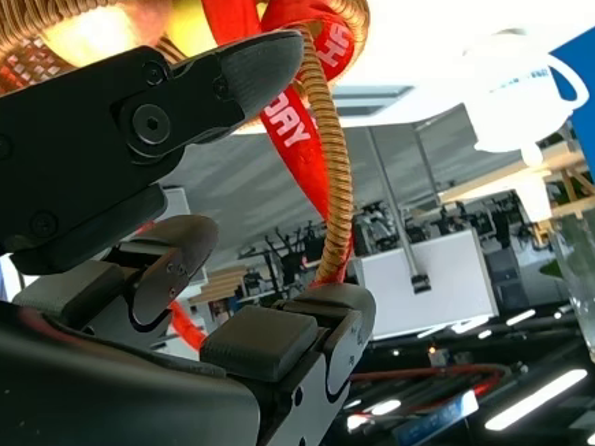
How far off is the surface at (x=569, y=327) from the surface at (x=376, y=267)? Measure in m. Number only. 4.54
i need the depth for the surface at (x=415, y=329)
Measure in m. Number only. 1.61
I want to know how far the surface at (x=423, y=249) is from the camera. Measure in m. Number only. 1.68
Which is closer to the camera if you compare the surface at (x=519, y=125) and the surface at (x=353, y=412)? surface at (x=519, y=125)
Find the depth of the surface at (x=524, y=443). Measure in m. Number only. 4.05
